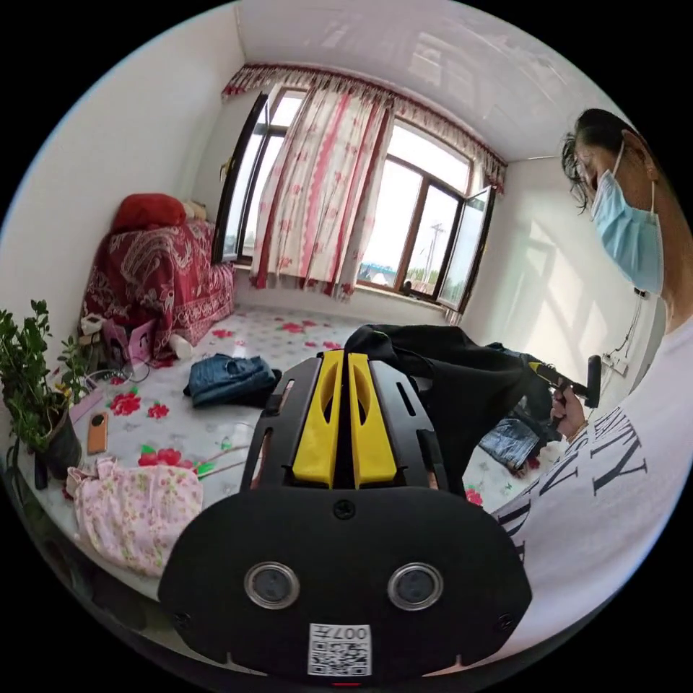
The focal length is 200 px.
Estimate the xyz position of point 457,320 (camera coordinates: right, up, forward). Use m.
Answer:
(1.321, 0.402, 2.273)

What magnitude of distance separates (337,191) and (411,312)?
61.71 inches

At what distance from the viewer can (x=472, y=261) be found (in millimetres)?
1988

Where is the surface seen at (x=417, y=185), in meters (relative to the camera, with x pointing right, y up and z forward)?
(0.779, 1.938, 1.782)

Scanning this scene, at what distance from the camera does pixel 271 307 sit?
6.425 feet

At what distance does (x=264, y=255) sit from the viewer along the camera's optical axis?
1.59 metres

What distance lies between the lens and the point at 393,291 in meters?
2.30

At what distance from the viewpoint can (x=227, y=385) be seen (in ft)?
2.44

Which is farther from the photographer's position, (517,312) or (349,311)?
(349,311)

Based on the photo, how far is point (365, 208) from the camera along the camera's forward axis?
1645 millimetres

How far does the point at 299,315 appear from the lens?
78.08 inches

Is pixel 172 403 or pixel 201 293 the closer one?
pixel 172 403

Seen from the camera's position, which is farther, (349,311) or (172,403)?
(349,311)

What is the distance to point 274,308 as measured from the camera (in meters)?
1.98

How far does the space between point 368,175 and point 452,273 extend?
1575 millimetres

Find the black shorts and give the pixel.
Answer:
(462,375)

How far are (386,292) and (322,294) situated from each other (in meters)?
0.73

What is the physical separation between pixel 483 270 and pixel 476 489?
221.8 centimetres
